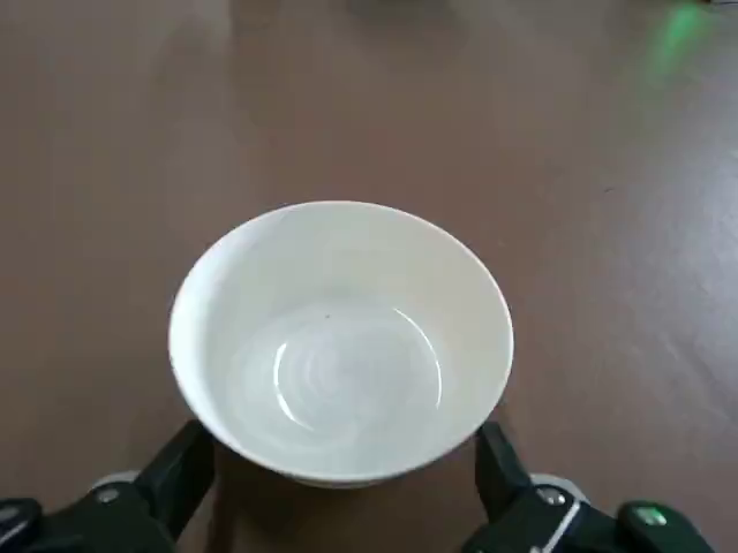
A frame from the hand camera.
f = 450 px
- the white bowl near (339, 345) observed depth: 18.1 cm
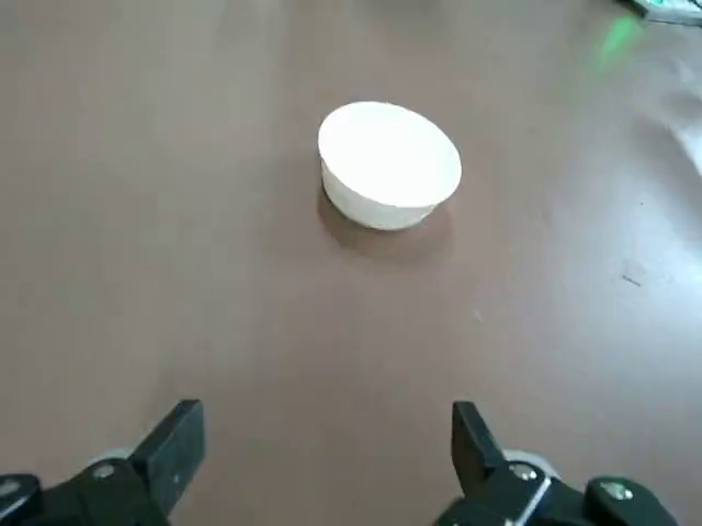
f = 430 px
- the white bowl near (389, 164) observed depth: 36.0 cm
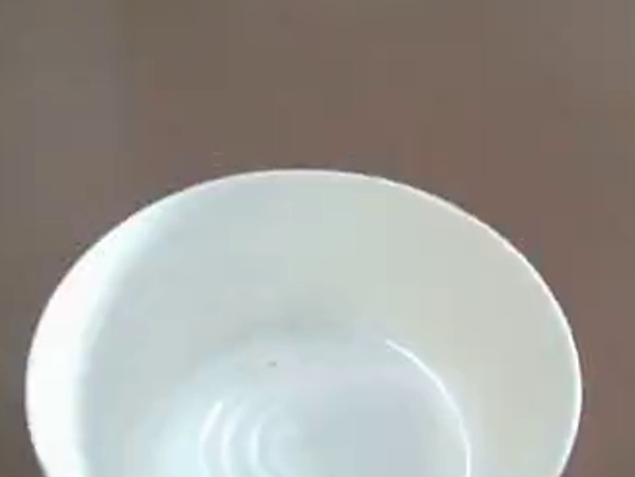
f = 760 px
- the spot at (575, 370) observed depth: 16.0 cm
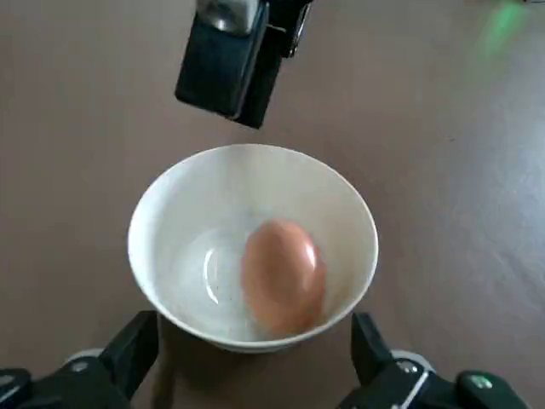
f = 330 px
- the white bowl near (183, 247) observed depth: 17.5 cm
